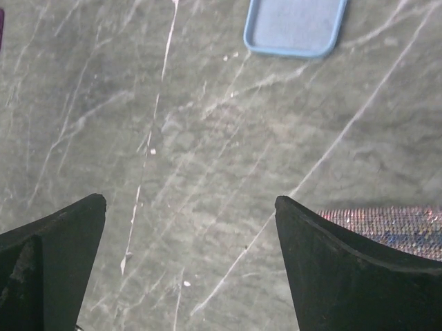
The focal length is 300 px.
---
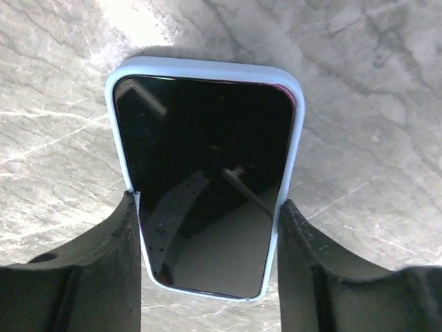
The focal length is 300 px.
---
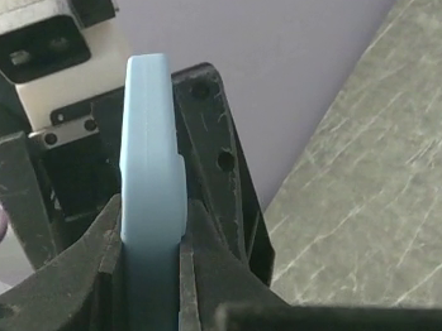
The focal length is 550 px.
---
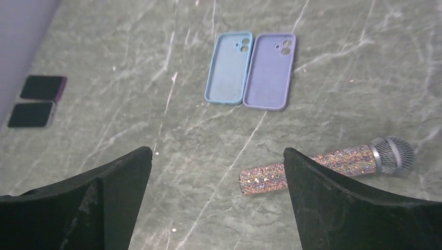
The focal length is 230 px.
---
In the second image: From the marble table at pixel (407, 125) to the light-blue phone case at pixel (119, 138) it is 12 cm.
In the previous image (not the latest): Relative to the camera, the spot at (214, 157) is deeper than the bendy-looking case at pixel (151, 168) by 13 cm.
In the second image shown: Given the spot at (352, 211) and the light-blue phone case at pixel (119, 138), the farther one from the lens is the spot at (352, 211).
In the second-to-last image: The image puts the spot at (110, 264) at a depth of 10 cm.
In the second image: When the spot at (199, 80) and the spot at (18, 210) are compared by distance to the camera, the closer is the spot at (199, 80).
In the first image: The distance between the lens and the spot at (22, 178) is 42 cm.
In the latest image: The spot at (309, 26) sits 42 cm from the camera.
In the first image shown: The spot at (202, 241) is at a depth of 30 cm.
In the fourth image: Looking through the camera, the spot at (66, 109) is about 56 cm away.
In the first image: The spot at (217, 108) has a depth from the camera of 29 cm.
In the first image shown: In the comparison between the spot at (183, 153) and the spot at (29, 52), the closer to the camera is the spot at (183, 153).
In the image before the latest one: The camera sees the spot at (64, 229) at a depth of 25 cm.
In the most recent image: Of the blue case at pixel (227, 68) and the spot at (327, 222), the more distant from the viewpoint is the blue case at pixel (227, 68).
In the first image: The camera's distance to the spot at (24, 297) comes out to 8 cm.
